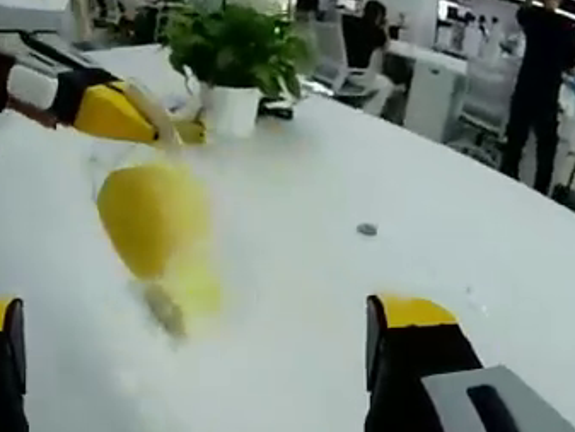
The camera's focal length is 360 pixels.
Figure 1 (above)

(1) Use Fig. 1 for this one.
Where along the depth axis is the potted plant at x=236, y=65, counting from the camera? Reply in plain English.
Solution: Roughly 73 cm from the viewpoint.
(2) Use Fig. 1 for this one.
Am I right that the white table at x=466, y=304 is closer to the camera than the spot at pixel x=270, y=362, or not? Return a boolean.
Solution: false
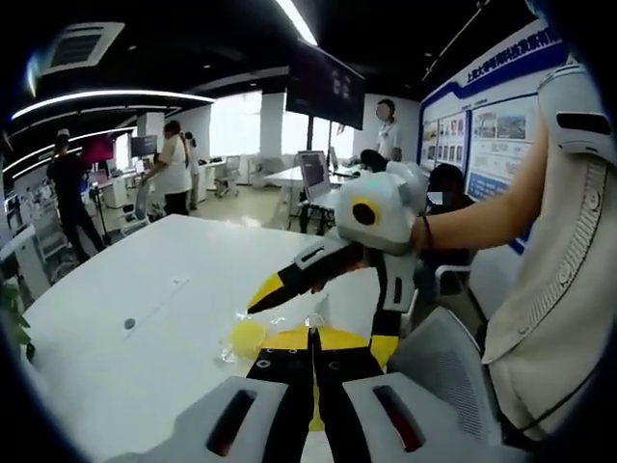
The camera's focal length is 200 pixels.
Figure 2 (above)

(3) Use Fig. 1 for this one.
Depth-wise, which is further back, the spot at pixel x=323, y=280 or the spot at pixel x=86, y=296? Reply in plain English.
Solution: That's the spot at pixel x=323, y=280.
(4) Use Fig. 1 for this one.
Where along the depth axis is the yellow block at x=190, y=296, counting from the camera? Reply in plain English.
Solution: It's about 40 cm away.
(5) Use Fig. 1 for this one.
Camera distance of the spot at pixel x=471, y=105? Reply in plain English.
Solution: Approximately 278 cm.
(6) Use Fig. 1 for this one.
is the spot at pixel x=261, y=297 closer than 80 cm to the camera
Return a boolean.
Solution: true
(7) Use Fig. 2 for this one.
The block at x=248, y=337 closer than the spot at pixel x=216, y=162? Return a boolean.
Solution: true
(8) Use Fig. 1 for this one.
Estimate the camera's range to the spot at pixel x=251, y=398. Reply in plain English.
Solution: Estimated at 35 cm.
